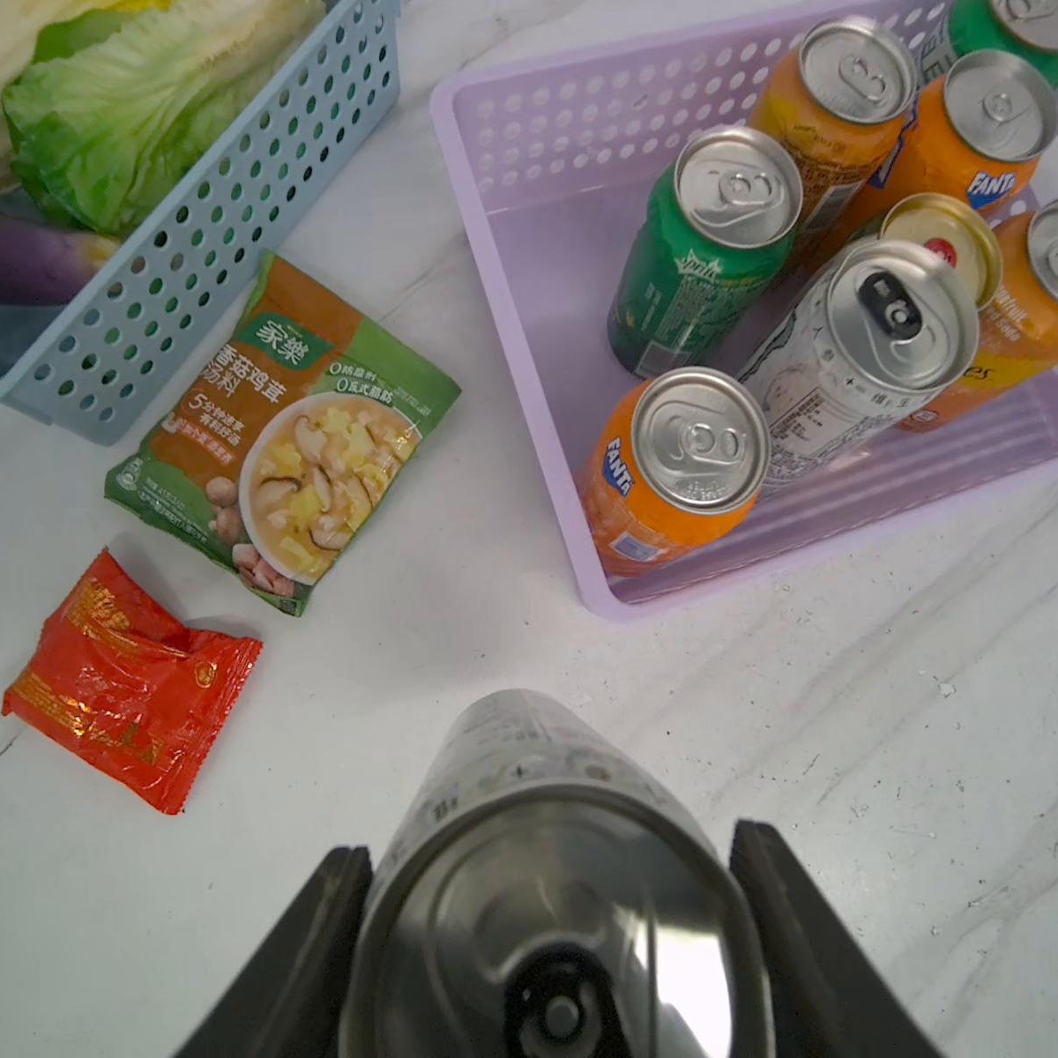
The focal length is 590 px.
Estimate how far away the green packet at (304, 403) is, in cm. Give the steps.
Actual size ≈ 14.4 cm
Edge pixels: (200, 549), (367, 318)
Size in pixels = √((367 − 200)² + (549 − 318)²) = 285 px
Depth = focal length × actual size ÷ size in pixels = 590 × 14.4 ÷ 285 = 29.8 cm
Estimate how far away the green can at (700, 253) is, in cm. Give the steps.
Actual size ≈ 6.0 cm
Edge pixels: (638, 231), (771, 279)
Size in pixels = √((771 − 638)² + (279 − 231)²) = 141 px
Depth = focal length × actual size ÷ size in pixels = 590 × 6.0 ÷ 141 = 25.1 cm
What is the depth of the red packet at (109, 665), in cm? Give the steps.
Actual size ≈ 9.1 cm
Edge pixels: (44, 626), (218, 731)
Size in pixels = √((218 − 44)² + (731 − 626)²) = 203 px
Depth = focal length × actual size ÷ size in pixels = 590 × 9.1 ÷ 203 = 26.4 cm
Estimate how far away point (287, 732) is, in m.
0.297
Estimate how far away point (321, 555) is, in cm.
30.6
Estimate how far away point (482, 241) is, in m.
0.266
